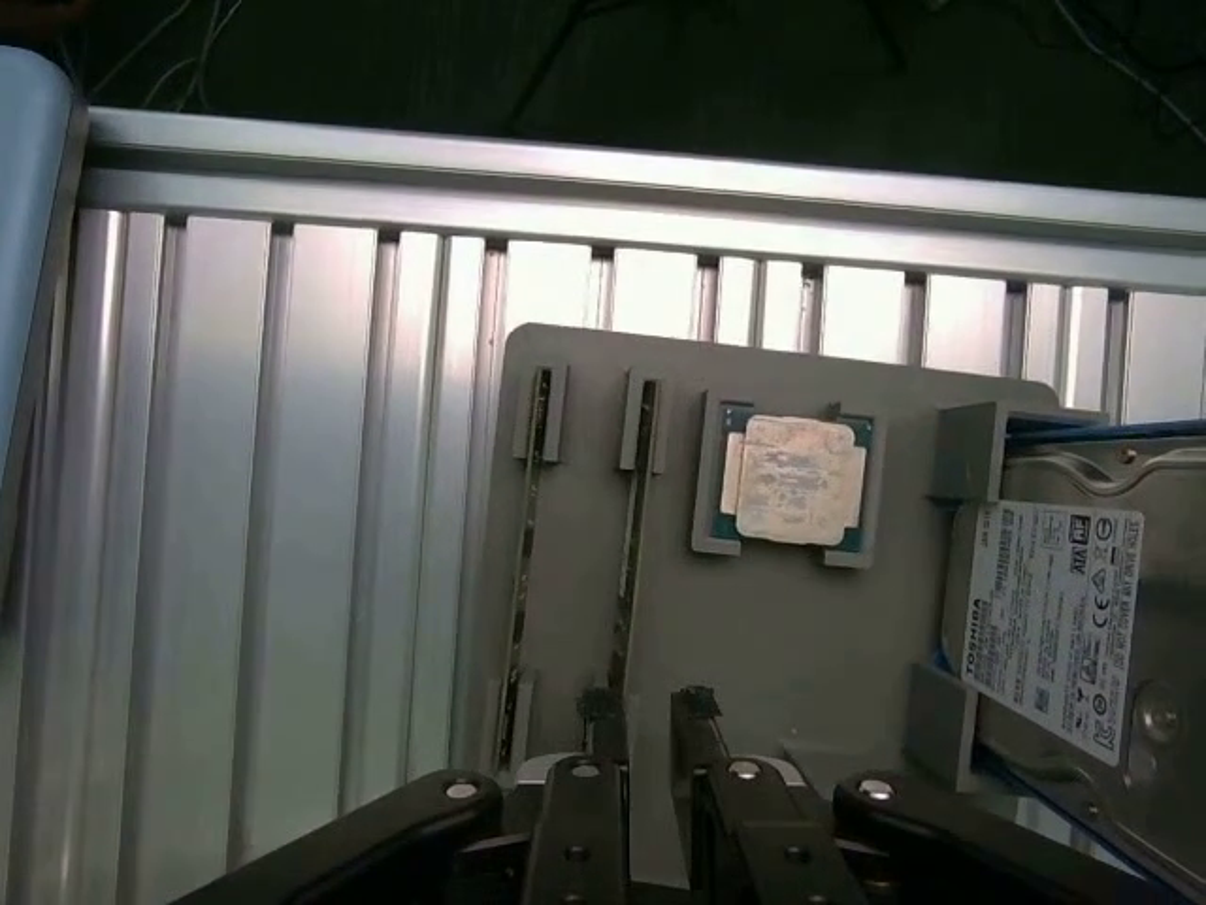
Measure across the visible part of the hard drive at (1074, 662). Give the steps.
Physical size ≈ 10.5 cm
Opposite edges: (1074, 432), (1074, 819)
Size in pixels = 819 - 432 = 387 px
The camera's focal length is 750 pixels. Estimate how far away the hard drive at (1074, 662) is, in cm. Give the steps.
Depth = focal length * physical size / size in pixels = 750 * 10.5 / 387 = 20.3 cm
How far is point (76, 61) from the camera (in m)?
1.127
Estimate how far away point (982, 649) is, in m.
0.237
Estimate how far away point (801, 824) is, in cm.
8.9
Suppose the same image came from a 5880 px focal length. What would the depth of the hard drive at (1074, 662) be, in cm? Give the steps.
Depth = focal length * physical size / size in pixels = 5880 * 10.5 / 387 = 159.5 cm
